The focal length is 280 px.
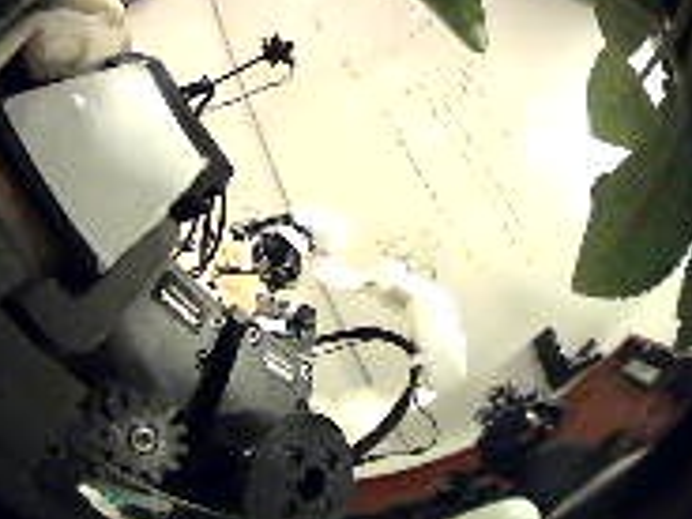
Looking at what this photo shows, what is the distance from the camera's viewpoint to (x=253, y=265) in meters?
0.448

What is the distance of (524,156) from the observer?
3.368 ft

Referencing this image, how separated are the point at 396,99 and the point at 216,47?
105.1cm

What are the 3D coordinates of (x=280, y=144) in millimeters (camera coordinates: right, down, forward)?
(-286, -480, 1183)

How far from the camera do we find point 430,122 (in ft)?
3.464

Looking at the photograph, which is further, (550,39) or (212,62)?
(212,62)

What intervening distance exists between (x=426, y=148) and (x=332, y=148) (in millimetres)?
382

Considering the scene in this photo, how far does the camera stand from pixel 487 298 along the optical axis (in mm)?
1179

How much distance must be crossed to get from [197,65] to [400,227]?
135.0cm

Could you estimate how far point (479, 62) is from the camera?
3.148 feet

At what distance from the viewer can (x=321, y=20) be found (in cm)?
101.5

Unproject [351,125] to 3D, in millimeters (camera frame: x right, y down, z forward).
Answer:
(34, -529, 1111)

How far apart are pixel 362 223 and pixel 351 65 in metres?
0.678

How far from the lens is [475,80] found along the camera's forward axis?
0.984 m

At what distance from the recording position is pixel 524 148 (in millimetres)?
1021

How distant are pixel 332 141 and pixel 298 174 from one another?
205mm

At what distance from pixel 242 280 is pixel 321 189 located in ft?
2.636

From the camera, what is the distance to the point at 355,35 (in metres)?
1.012

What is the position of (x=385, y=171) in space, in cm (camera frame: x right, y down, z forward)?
(16.0, -33.2, 113.0)
